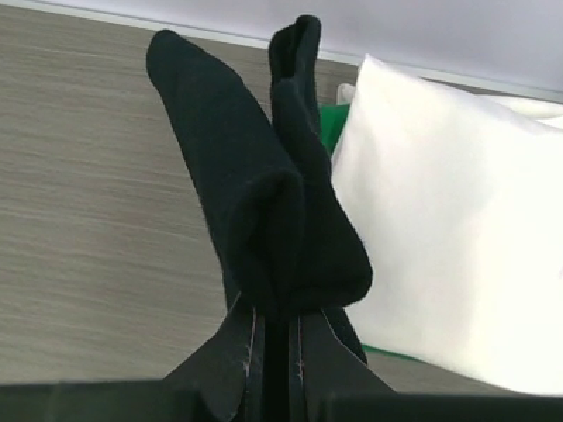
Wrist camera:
Straight-line distance, the folded white t-shirt at [472, 227] to the green t-shirt at [331, 125], in cm? Tell me briefly.
Answer:
About 14.6 centimeters, straight-line.
Which of these is closer to the viewer: the green t-shirt at [331, 125] or the black t-shirt at [268, 213]? Tell me briefly.
Answer:
The black t-shirt.
Depth order question: does the folded white t-shirt at [472, 227] come after pixel [279, 159] going away from the camera? Answer yes or no.
Answer:
yes
In this photo, does pixel [408, 34] lie less than 100 centimeters from the point the shot was taken from? Answer yes or no.
Answer:
yes
How far does the camera sit from pixel [351, 366], in cm? Tell me briefly.
Answer:
Estimated at 8.8 centimeters.
What distance is there between pixel [206, 7] and the black t-shirt at [268, 213], in cm? Tell me briefly.
Answer:
It comes to 45.1 centimeters.
Any idea how far pixel [279, 159] is from pixel [351, 366], in cm? Tell me briefly.
Answer:
Straight line: 6.2 centimeters.
Say which is nearer to the lens: pixel [206, 7] or pixel [439, 308]. Tell me briefly.
Answer:
That's pixel [439, 308].
